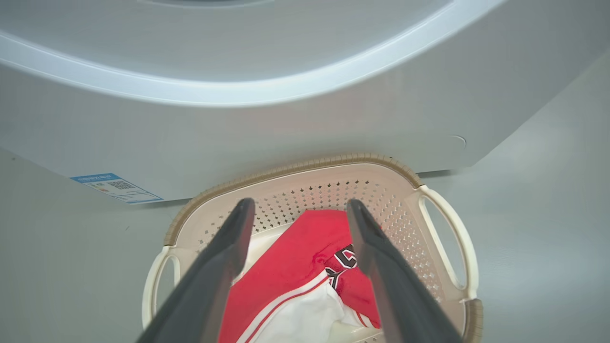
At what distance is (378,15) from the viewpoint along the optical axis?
154 mm

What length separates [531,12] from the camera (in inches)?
5.71

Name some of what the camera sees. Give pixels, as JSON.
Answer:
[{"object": "blue label sticker", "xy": [117, 186]}]
